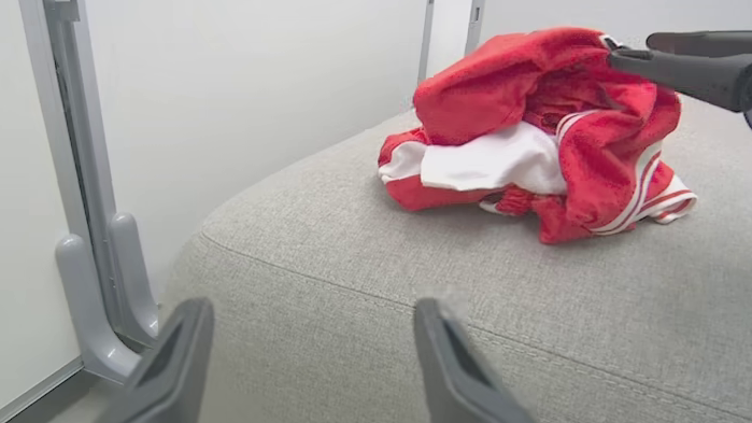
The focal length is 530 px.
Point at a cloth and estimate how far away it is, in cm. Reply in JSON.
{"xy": [538, 79], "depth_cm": 33.4}
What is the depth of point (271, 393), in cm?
38.3
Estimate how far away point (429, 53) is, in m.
1.426
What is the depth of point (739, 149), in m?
0.509
